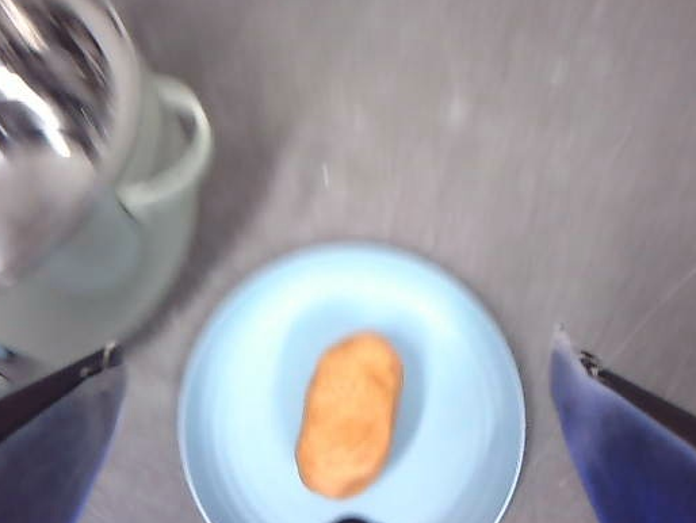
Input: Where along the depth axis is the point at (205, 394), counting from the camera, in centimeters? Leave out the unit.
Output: 37.4
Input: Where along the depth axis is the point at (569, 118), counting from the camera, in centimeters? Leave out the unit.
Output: 46.5
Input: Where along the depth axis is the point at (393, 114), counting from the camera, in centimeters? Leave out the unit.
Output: 47.2
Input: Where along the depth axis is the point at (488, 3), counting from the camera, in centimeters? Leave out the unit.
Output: 51.5
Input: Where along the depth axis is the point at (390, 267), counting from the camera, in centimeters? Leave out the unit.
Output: 40.0
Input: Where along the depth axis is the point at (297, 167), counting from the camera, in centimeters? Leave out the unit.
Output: 45.5
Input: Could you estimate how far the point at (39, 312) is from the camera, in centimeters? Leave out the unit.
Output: 30.5
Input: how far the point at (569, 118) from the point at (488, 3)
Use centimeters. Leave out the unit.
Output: 13.1
